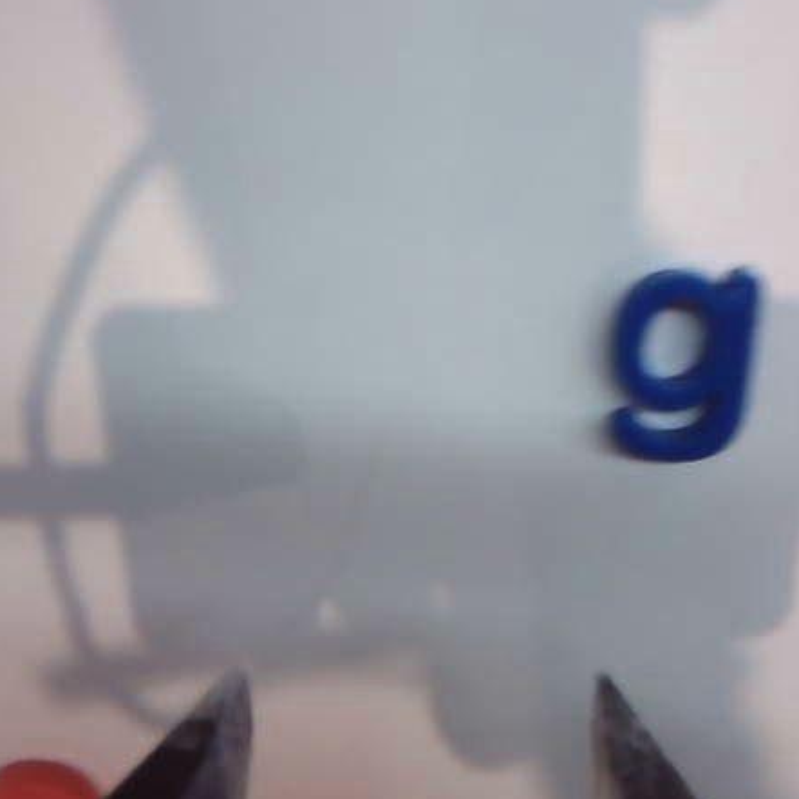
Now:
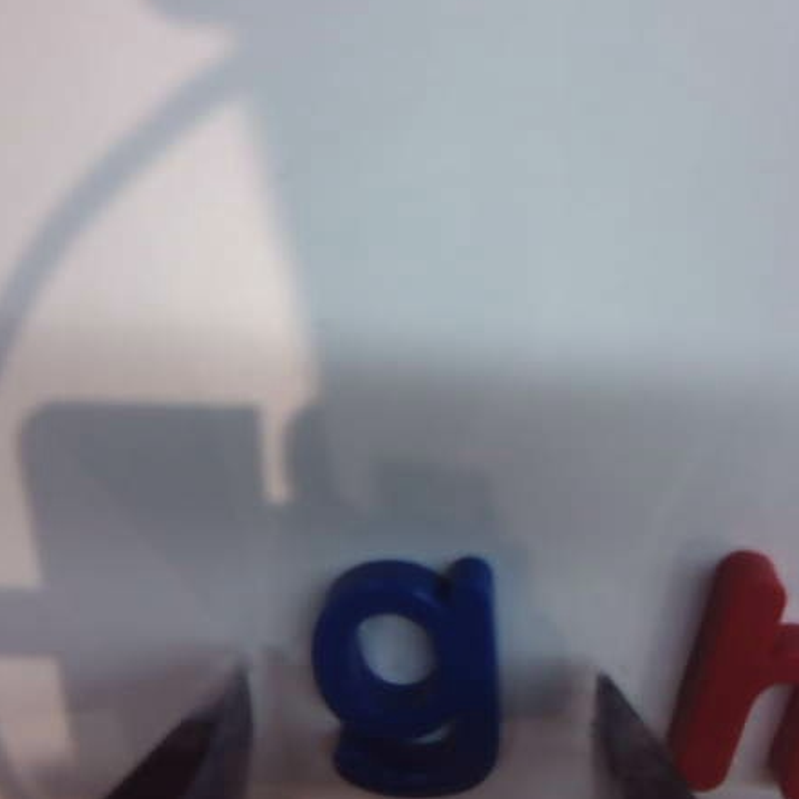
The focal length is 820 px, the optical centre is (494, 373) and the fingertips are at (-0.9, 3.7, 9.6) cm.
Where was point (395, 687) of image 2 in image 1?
[663, 377]
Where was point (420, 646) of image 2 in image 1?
[690, 342]
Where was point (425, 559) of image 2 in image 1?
[707, 267]
